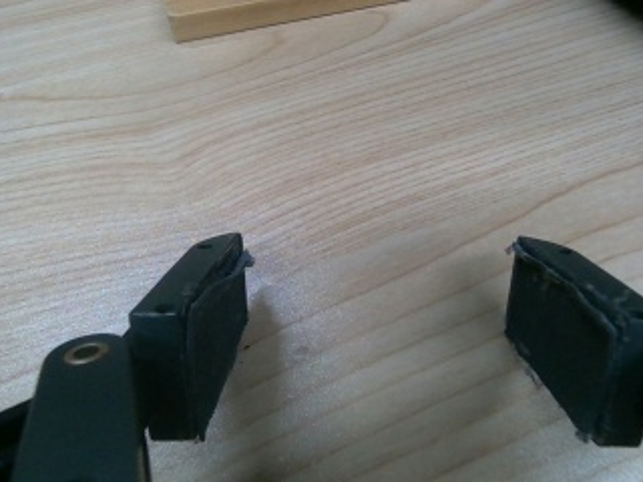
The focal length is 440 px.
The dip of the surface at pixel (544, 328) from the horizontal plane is 87°.
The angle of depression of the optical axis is 61°.
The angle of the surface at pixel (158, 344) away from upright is 47°.
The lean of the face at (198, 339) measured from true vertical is 6°.
